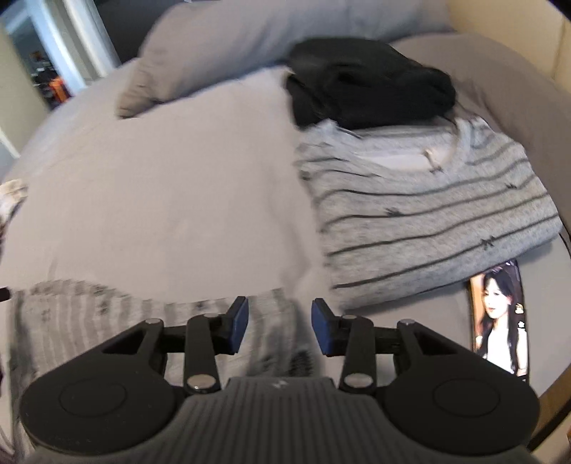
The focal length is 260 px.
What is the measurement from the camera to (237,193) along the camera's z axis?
34.3 centimetres

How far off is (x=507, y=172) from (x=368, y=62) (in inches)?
9.16

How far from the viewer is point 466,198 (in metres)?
0.235

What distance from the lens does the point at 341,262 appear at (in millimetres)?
221

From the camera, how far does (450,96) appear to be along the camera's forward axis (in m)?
0.305

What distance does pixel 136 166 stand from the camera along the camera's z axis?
0.434m

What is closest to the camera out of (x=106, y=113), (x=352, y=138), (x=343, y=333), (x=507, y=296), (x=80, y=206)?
(x=343, y=333)

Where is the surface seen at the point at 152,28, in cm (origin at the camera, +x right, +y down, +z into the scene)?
(-109.2, -180.3, 153.6)

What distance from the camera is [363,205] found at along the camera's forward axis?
234mm

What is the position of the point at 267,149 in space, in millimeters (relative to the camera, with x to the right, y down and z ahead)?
(-21, -135, 382)

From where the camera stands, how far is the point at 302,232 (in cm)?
29.3

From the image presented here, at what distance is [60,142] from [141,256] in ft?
2.540

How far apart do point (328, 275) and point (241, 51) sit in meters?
0.545

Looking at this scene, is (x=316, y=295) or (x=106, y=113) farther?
(x=106, y=113)

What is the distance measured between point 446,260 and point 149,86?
0.715m

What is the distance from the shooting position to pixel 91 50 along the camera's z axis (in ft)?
4.712

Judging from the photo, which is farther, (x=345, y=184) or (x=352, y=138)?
(x=352, y=138)

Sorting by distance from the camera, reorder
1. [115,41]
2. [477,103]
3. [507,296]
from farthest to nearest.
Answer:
[115,41] → [477,103] → [507,296]

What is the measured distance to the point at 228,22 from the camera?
484 millimetres

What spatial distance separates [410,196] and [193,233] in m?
0.253

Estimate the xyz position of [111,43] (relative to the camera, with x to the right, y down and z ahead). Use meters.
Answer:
(-1.496, -1.738, 1.511)

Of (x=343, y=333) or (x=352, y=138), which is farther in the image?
(x=352, y=138)

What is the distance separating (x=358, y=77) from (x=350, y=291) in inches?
10.36
